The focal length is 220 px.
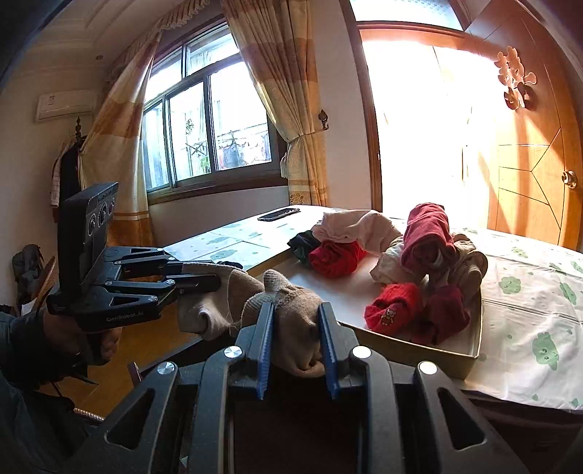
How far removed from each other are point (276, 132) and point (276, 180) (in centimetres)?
29.1

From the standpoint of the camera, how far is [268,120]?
118.7cm

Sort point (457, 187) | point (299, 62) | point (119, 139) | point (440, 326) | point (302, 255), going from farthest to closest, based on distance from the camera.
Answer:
point (457, 187), point (119, 139), point (299, 62), point (302, 255), point (440, 326)

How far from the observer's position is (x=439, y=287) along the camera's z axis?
0.208 m

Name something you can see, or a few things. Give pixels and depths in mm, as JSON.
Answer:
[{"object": "tray", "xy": [419, 352], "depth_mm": 143}]

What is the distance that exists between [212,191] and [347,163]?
0.911m

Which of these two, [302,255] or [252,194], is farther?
[252,194]

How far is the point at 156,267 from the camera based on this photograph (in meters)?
0.181

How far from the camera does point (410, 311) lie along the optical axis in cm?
17.7

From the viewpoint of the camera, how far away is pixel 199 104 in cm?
132.8

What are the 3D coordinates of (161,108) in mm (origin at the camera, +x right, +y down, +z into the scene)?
(-1187, -1294, 1414)

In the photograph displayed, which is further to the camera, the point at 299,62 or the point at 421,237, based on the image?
the point at 299,62

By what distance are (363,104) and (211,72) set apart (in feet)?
3.675

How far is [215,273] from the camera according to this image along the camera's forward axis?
20.3 cm

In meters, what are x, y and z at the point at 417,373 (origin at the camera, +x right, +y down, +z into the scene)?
(0.043, 0.042, 0.064)

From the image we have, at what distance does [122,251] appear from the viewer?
0.180m

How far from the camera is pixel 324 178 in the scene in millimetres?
1200

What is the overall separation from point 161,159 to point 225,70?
95.0 centimetres
